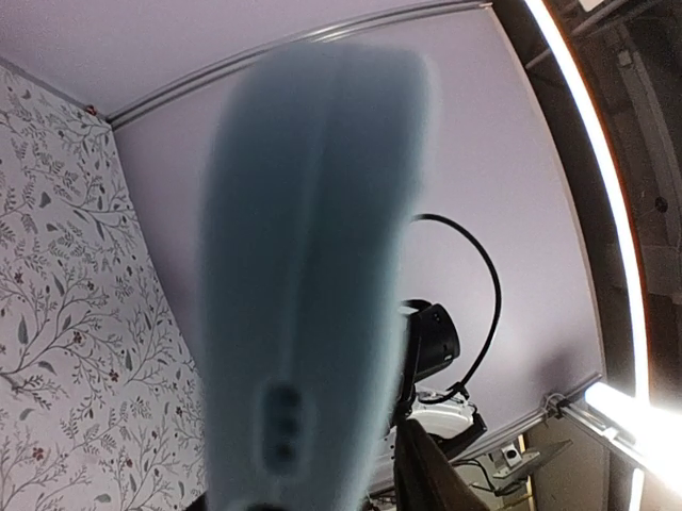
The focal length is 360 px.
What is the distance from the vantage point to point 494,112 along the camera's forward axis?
743mm

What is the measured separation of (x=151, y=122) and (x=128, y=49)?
0.721 feet

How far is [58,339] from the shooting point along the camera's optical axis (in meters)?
0.32

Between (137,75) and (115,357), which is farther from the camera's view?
(137,75)

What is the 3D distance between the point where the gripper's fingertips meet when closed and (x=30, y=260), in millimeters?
412

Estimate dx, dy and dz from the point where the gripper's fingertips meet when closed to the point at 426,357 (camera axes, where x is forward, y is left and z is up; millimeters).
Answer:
(210, -78, -42)

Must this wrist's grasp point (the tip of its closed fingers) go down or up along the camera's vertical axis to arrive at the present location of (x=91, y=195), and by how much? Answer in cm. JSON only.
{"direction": "up", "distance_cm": 14.0}

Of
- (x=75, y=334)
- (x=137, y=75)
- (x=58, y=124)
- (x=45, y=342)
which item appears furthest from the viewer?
(x=137, y=75)

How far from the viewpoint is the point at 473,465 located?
72.7 cm

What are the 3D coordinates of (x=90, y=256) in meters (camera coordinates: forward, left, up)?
(0.439, 0.355, -0.008)

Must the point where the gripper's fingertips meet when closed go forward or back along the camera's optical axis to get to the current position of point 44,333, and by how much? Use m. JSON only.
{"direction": "forward", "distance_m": 0.203}

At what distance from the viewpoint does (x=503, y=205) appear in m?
0.75

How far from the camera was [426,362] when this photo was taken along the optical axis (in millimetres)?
305

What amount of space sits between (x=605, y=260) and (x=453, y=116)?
7.789 ft

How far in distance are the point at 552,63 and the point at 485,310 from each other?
88.19 inches

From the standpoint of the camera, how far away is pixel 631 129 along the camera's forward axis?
191.1cm

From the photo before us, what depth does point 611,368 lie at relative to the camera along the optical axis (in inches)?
93.95

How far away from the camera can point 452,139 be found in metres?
0.74

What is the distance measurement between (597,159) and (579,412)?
1665 mm

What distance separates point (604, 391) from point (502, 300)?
329 mm

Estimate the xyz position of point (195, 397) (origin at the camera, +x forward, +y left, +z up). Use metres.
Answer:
(0.599, 0.262, -0.272)

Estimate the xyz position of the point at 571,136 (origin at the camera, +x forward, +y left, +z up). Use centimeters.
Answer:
(223.2, -174.3, 84.5)

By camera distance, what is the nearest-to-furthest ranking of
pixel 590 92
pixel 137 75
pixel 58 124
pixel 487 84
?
pixel 58 124
pixel 137 75
pixel 487 84
pixel 590 92

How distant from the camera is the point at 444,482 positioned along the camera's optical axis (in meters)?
0.06

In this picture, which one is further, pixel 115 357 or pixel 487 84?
pixel 487 84

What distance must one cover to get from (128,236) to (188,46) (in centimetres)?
36.4

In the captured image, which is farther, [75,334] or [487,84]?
[487,84]
